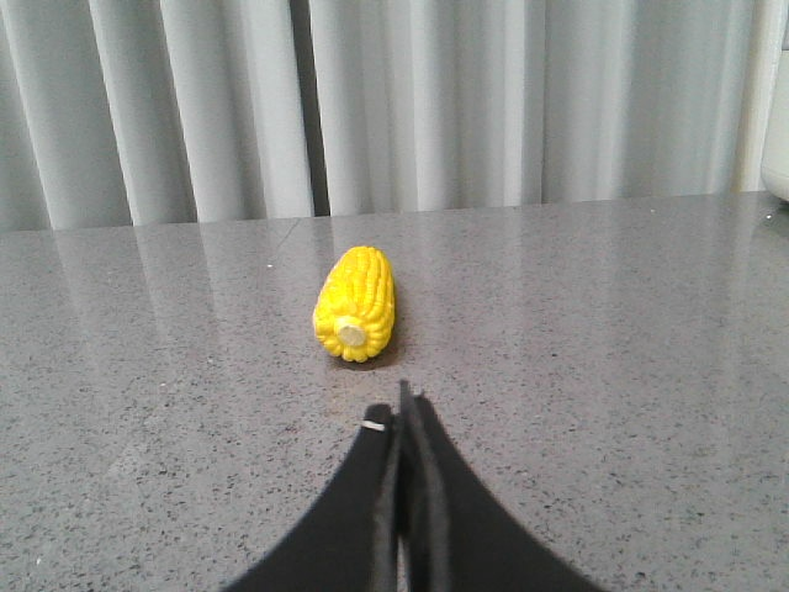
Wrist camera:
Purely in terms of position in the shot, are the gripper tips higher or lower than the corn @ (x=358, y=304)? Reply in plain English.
The gripper tips are lower in the shot.

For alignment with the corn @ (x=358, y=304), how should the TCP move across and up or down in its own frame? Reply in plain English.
Move the gripper 1.0 inches to the left and 2.8 inches down.

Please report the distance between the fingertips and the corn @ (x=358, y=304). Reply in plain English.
roughly 10.0 inches

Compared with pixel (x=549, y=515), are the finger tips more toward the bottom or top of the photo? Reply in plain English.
The finger tips are closer to the top edge than pixel (x=549, y=515).

